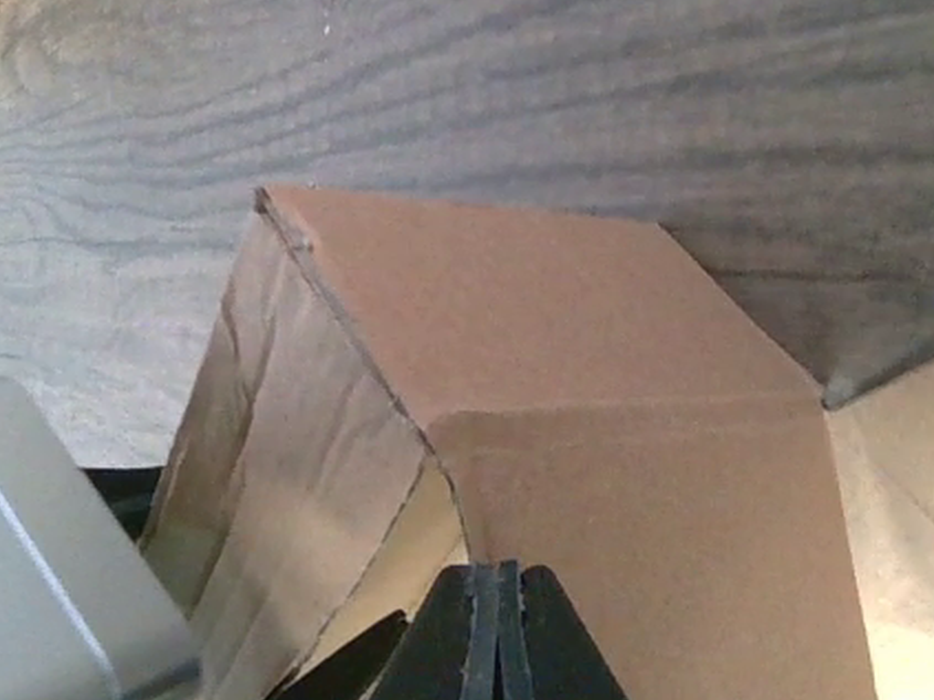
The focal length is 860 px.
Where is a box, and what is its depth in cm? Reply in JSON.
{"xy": [438, 383], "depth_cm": 11.0}
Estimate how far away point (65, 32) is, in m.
0.391
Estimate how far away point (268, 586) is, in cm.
14.0
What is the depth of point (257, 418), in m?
0.134
